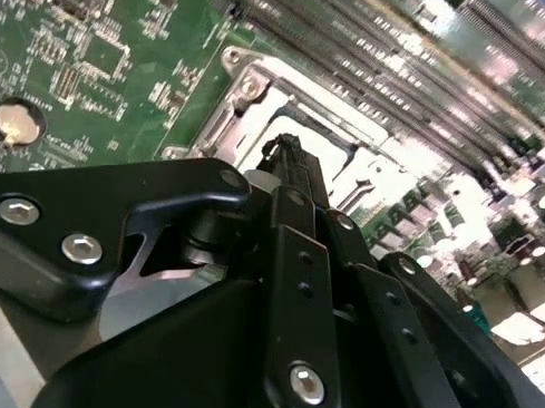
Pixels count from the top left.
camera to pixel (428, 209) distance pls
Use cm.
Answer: Pixel (428, 209) lies at roughly 22.0 cm from the camera.
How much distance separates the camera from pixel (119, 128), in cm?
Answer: Seen from the camera, pixel (119, 128) lies at a depth of 20.2 cm.
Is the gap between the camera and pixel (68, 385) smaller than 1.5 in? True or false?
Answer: false
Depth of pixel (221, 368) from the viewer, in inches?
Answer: The camera is separated from pixel (221, 368) by 2.8 in.
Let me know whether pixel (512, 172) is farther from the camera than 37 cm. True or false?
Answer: false
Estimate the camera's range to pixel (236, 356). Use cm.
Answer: From where the picture was taken, pixel (236, 356) is about 7.3 cm away.
